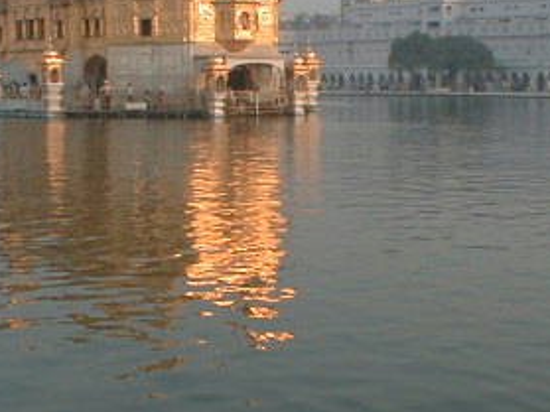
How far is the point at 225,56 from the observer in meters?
55.1

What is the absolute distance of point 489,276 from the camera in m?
14.4

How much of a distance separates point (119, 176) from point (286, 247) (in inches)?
422

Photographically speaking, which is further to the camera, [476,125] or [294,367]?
[476,125]

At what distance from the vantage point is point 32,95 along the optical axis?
200 ft

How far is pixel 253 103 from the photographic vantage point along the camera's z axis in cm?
5568

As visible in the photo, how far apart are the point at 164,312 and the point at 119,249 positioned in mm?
4139

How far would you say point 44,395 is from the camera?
31.2 ft

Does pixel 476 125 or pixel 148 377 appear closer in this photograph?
pixel 148 377

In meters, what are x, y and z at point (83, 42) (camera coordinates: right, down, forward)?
(-8.60, -7.36, 60.65)

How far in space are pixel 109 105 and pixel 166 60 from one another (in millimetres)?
3088

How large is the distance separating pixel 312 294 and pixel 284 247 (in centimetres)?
338

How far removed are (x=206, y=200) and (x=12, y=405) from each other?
514 inches

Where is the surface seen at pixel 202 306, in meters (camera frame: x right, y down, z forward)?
(-0.69, 0.95, 12.66)

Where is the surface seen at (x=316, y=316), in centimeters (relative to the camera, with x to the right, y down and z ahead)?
(38, 101, 1221)

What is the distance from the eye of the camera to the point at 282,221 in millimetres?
19266

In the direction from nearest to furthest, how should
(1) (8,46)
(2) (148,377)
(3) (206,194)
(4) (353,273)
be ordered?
(2) (148,377), (4) (353,273), (3) (206,194), (1) (8,46)

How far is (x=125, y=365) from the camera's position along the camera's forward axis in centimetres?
1038

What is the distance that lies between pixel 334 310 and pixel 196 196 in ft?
35.0

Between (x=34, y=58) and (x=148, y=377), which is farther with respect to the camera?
(x=34, y=58)

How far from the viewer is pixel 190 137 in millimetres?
41860

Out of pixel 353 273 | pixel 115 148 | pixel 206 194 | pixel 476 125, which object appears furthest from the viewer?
pixel 476 125

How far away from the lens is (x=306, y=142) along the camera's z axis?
39583 mm
